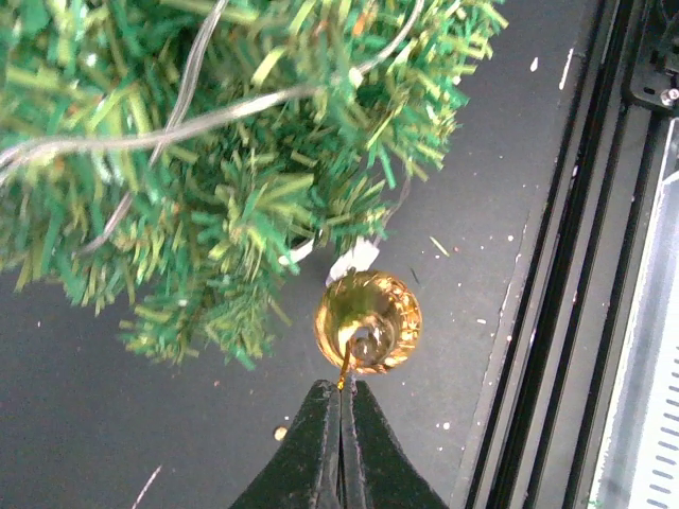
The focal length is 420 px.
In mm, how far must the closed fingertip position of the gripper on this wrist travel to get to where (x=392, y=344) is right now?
33

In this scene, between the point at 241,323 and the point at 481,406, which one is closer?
the point at 241,323

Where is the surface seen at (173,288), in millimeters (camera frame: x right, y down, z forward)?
(-56, 10, 139)

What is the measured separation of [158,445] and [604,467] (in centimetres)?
34.2

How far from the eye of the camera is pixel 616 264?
13.86 inches

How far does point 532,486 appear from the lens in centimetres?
31.5

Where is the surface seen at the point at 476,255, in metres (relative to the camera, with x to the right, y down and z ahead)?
(0.113, -0.002, 0.345)

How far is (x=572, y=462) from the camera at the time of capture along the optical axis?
32.0 centimetres

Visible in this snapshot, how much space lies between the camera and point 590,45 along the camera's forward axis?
1.272 ft

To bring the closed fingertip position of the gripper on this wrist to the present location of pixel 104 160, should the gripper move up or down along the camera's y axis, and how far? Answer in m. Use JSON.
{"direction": "up", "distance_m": 0.055}

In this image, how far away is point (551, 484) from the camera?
31.7 cm

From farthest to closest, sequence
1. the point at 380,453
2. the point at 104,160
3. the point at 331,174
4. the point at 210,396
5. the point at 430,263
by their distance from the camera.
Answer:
the point at 430,263 → the point at 210,396 → the point at 331,174 → the point at 104,160 → the point at 380,453

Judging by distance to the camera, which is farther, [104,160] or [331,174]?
[331,174]

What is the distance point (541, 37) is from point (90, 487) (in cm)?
53.2

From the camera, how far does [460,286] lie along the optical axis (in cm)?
33.9

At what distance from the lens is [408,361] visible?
1.072 ft

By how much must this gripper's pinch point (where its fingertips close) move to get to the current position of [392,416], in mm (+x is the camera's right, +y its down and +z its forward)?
(39, 89, 223)

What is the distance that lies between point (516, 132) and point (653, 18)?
0.558ft

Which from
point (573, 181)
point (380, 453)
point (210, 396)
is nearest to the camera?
point (380, 453)

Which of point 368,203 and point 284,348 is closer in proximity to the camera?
point 368,203

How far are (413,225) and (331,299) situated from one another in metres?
0.23

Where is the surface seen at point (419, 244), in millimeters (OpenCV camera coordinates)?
(65, -11, 344)

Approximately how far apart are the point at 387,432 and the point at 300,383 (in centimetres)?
26.4

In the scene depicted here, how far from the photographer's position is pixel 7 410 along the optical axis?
306 millimetres

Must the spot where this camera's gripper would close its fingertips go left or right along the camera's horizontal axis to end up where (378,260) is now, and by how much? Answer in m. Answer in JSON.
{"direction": "right", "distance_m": 0.030}

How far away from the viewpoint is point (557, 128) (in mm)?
372

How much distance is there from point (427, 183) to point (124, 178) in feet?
0.93
